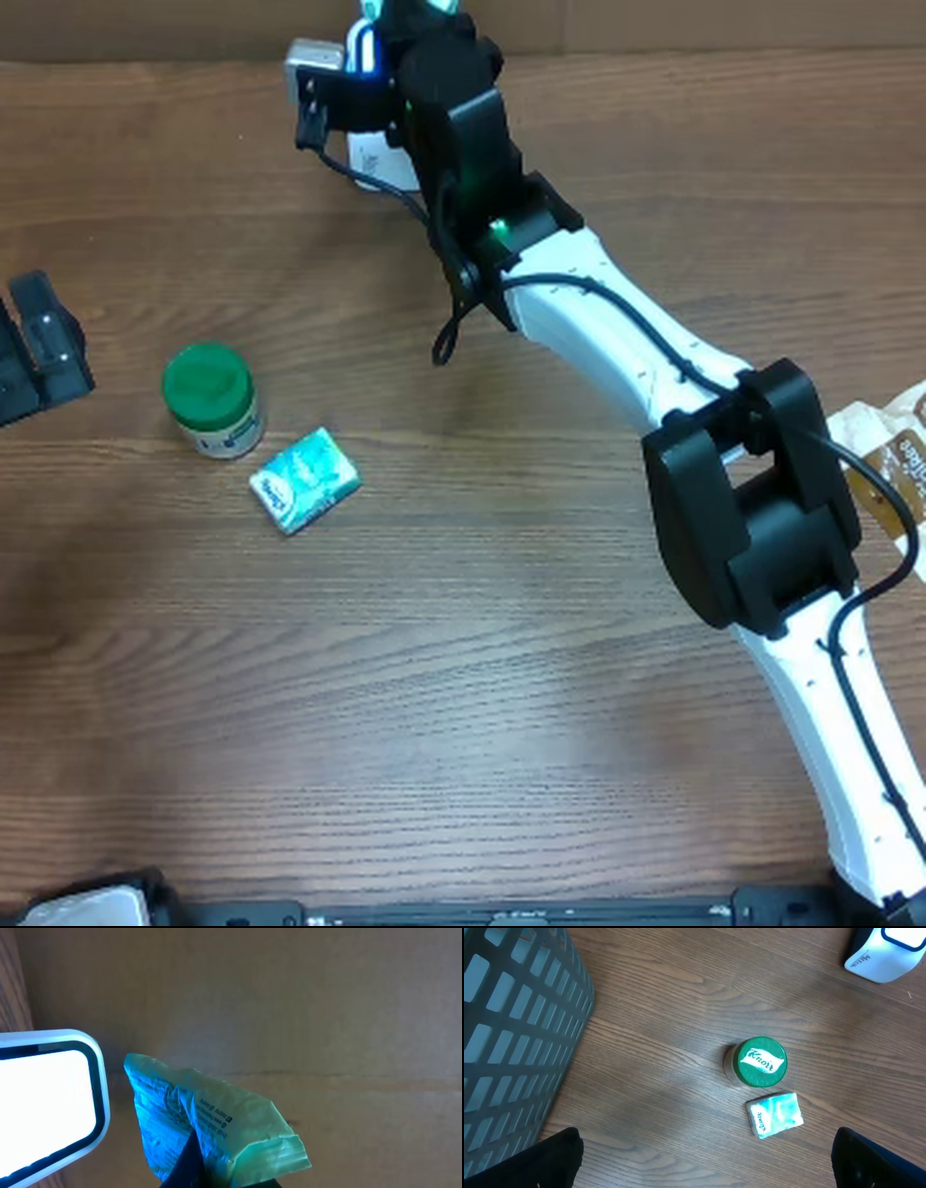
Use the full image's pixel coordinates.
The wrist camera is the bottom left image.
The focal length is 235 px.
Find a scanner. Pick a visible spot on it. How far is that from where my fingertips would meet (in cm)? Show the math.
Where the fingertips would meet: pixel (228, 1143), depth ≈ 9.5 cm
Scanner: pixel (44, 1101), depth ≈ 13.5 cm
Forward = object depth - fingertip depth = 13.5 - 9.5 = 4.0 cm
Right of the fingertips ≈ -10.7 cm
Down from the fingertips ≈ -0.9 cm
Distance = sqrt(forward^2 + right^2 + down^2) = sqrt(4.0^2 + (-10.7)^2 + (-0.9)^2) = 11.5 cm
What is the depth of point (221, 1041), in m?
0.20
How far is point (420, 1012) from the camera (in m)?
0.17
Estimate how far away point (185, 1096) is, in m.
0.09
